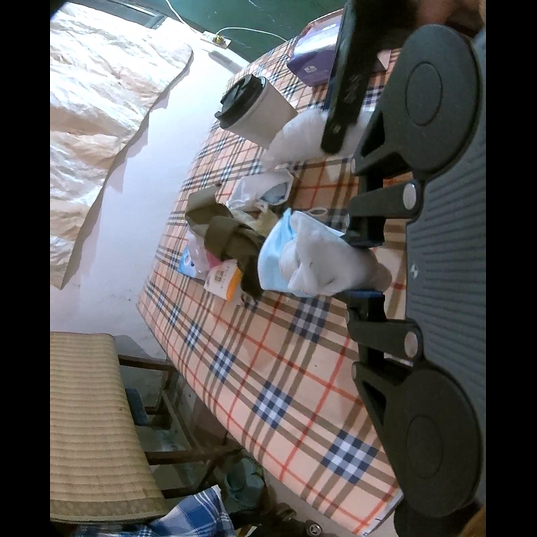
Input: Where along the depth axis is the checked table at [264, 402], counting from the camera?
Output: About 231 millimeters
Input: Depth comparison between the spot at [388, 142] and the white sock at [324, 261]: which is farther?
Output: The white sock at [324, 261]
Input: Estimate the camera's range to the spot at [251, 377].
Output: About 256 millimeters
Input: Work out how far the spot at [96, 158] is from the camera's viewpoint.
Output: About 731 millimeters
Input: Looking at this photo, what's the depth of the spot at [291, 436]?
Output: About 195 millimeters
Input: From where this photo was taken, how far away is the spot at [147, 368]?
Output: About 949 millimeters
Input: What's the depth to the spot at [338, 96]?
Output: About 140 millimeters
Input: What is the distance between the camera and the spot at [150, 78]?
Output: About 767 millimeters
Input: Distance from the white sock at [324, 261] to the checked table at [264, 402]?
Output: About 186 millimeters
